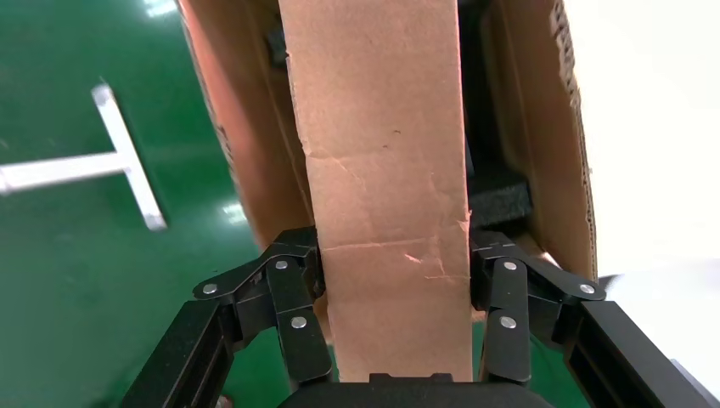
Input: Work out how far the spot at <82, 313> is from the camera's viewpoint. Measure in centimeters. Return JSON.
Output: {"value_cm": 72.1}
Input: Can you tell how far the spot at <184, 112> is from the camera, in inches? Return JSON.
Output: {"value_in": 21.8}
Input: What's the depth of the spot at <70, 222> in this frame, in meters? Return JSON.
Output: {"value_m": 0.649}
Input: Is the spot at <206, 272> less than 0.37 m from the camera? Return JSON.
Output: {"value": false}
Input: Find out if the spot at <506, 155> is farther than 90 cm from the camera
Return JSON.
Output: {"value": false}
